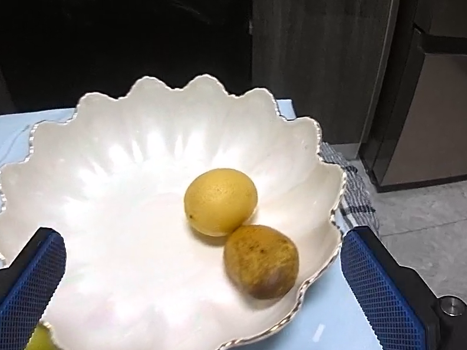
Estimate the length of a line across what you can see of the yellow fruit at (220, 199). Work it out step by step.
Physical size ≈ 5.9 cm
Endpoints: (189, 223), (249, 178)
Apparent size = √((249 - 189)² + (223 - 178)²) = 75 px
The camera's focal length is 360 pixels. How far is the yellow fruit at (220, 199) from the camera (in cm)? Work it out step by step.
Depth = focal length · physical size / apparent size = 360 · 5.9 / 75 = 28.3 cm
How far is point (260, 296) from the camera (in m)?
0.216
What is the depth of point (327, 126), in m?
0.922
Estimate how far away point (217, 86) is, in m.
0.369
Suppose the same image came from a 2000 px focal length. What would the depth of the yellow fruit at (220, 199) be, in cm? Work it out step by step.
Depth = focal length · physical size / apparent size = 2000 · 5.9 / 75 = 157.3 cm
